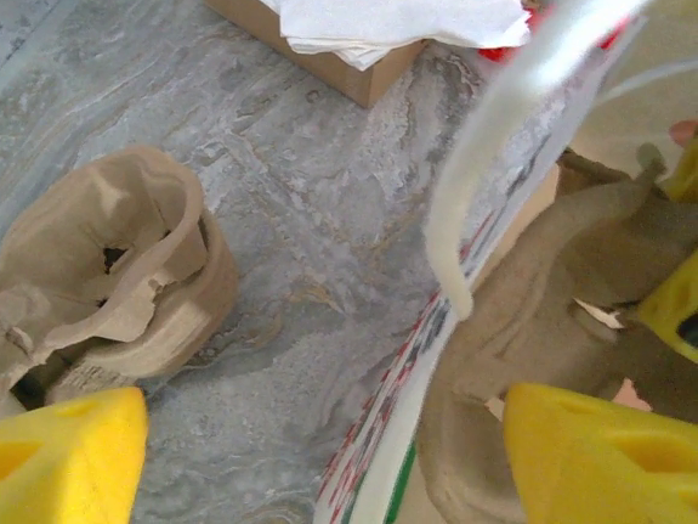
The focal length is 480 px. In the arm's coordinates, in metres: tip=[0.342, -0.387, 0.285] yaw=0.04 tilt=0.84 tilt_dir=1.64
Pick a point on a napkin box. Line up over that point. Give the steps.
Napkin box: pixel (333, 13)
Spot straight below the gripper: (337, 426)
Offset right in the picture ≈ 0.003 m
Offset up in the picture ≈ 0.304 m
Picture right, in the arm's axes = (cos(yaw), sin(yaw)) = (cos(0.04), sin(0.04)) = (0.999, 0.040)
Picture up, in the arm's axes = (-sin(yaw), cos(yaw)) = (-0.040, 0.999)
Move = offset right · picture right + offset up · picture up = 0.003 · (0.999, 0.040) + 0.304 · (-0.040, 0.999) = (-0.009, 0.304) m
New position = tip + move = (0.342, -0.387) + (-0.009, 0.304) = (0.333, -0.083) m
Distance to move = √((-0.009)² + 0.304²) = 0.304 m
Lined up before the move (within 0.02 m)? 0.304 ≥ 0.02, so no
